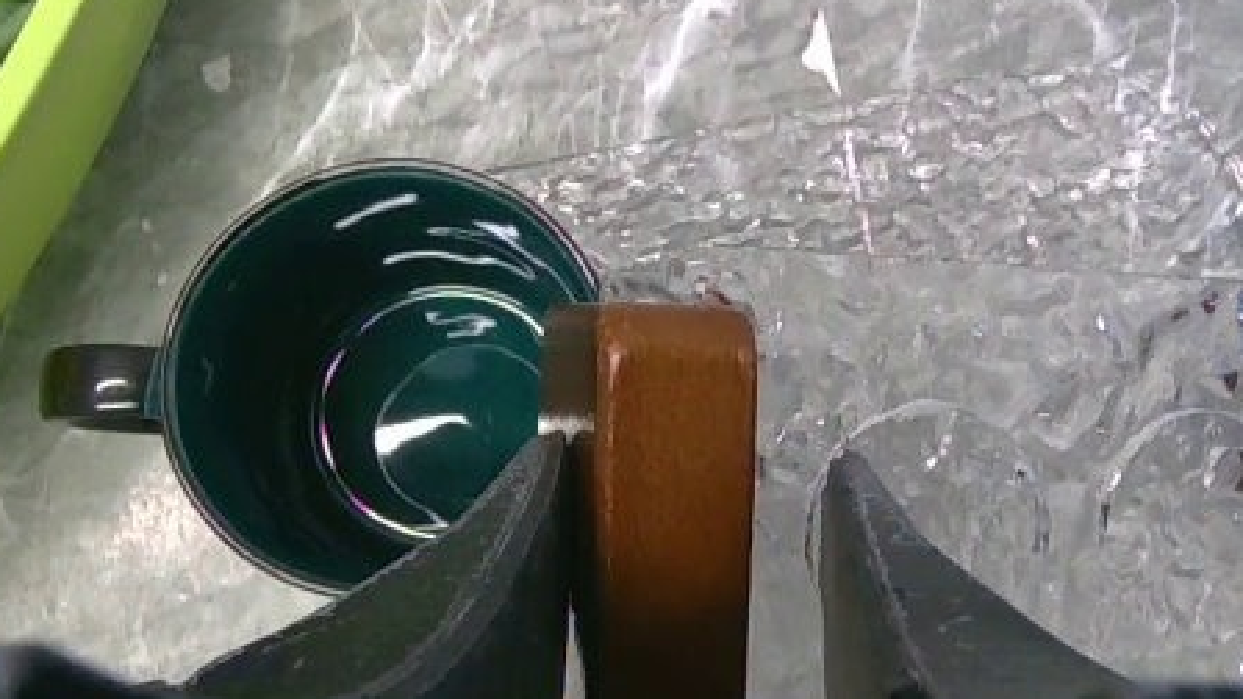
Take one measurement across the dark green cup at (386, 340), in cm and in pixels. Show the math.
Physical span ~ 8.8 cm
Edges: (183, 486), (553, 221)
Span in the image = sqrt((553 - 183)**2 + (486 - 221)**2) = 455 px
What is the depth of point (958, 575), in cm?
9.8
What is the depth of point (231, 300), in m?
0.225
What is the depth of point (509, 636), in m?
0.095
